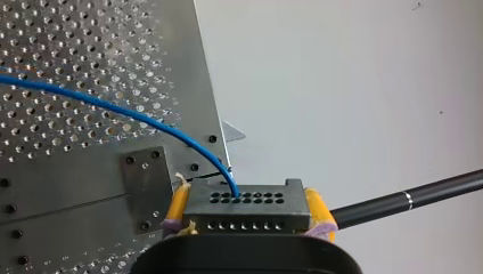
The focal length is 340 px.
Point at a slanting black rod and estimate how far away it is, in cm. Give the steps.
Position in the image: (383, 207)
Endpoints: (406, 189), (411, 208)
Apparent size = √((411 − 406)² + (208 − 189)²) = 20 px
Actual size ≈ 2.8 cm
Depth = focal length × actual size / apparent size = 340 × 2.8 / 20 = 47.6 cm
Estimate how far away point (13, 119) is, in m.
0.399
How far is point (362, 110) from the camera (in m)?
1.151
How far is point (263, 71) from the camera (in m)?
1.078
